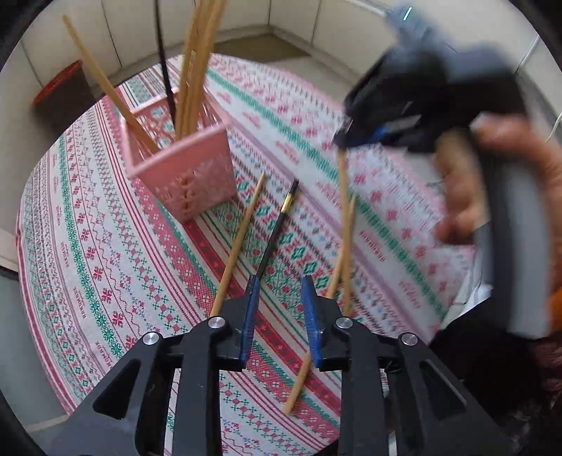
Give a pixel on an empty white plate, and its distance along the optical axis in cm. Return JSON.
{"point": null, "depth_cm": null}
Find the pink perforated holder and give the pixel. Return JSON.
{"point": [190, 168]}
Locate a wooden chopstick and estimate the distance from the camera (cm). Return JSON.
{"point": [346, 228], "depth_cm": 23}
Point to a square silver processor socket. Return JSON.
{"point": null}
